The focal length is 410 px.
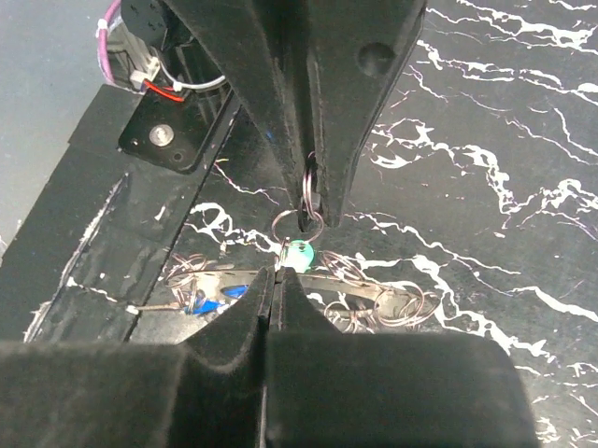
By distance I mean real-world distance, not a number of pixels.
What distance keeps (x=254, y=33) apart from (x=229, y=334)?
0.206 feet

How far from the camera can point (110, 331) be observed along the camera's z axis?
293 mm

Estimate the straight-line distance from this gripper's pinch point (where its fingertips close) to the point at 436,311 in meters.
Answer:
0.185

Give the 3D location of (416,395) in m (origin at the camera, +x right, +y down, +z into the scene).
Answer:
(0.009, 0.013, 0.031)

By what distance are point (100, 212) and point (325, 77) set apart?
28.2cm

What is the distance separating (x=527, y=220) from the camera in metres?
0.315

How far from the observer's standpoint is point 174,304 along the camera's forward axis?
29.7cm

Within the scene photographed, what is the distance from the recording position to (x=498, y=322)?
0.950 feet

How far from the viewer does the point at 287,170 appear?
0.418ft

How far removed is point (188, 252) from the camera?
309 millimetres

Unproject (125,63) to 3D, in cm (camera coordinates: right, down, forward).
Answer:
(-15.7, -14.5, 36.6)

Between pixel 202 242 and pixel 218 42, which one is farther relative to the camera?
pixel 202 242

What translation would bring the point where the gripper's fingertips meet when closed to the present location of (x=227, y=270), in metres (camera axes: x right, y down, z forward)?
(-0.045, 0.016, 0.155)

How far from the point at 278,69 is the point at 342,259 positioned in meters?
0.223

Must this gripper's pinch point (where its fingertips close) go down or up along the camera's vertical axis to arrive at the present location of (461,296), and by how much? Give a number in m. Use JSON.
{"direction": "down", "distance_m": 0.034}

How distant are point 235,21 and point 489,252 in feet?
0.921

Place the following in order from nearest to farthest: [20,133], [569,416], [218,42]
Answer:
[218,42], [569,416], [20,133]

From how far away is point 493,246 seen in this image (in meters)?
0.308

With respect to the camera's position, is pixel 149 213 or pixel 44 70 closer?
pixel 149 213

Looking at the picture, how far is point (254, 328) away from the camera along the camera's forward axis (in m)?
0.087

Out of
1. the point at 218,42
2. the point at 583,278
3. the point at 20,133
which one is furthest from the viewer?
the point at 20,133

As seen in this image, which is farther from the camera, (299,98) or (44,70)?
(44,70)

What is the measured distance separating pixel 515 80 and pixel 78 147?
38.3 centimetres

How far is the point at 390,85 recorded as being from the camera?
0.098m

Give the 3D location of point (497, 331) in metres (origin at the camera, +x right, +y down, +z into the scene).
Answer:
(0.142, 0.077, 0.288)

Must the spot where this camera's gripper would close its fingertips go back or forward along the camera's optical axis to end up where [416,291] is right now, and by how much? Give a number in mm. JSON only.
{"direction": "forward", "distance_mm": 149}

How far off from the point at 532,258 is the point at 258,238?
20.8cm
